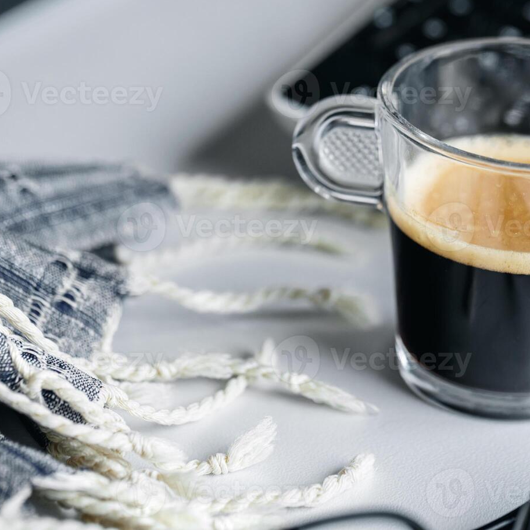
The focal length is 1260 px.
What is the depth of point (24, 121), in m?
0.355
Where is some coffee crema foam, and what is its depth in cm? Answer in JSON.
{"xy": [517, 209], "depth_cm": 24.8}
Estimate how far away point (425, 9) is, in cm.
36.9
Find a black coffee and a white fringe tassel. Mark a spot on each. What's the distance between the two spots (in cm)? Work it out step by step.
Black coffee: pixel (510, 267), depth ≈ 24.8 cm
White fringe tassel: pixel (262, 198), depth ≈ 32.9 cm
Offset across the image ≈ 5.6 cm
Depth offset = 32.9 - 24.8 = 8.1 cm
Distance = sqrt(offset across the image^2 + depth offset^2) = sqrt(5.6^2 + 8.1^2) = 9.8 cm
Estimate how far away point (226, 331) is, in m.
0.287
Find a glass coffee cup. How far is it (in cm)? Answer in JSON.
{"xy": [501, 210], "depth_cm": 24.9}
